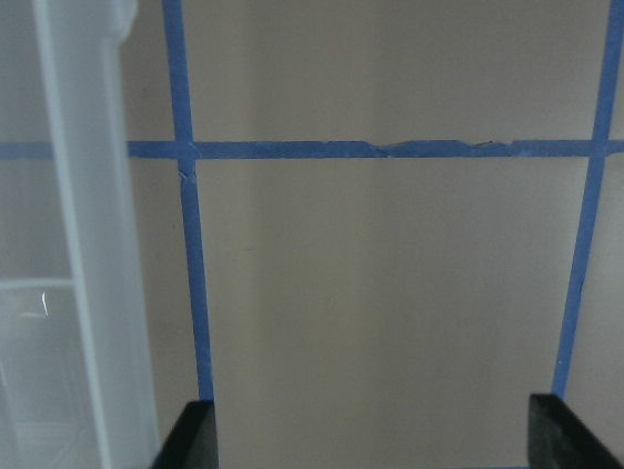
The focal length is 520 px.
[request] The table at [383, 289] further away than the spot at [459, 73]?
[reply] yep
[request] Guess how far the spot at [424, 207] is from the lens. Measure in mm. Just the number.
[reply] 310
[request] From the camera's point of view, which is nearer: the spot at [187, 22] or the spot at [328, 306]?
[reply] spot at [187, 22]
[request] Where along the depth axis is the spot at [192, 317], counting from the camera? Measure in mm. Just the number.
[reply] 334
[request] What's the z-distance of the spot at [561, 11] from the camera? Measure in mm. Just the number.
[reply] 273
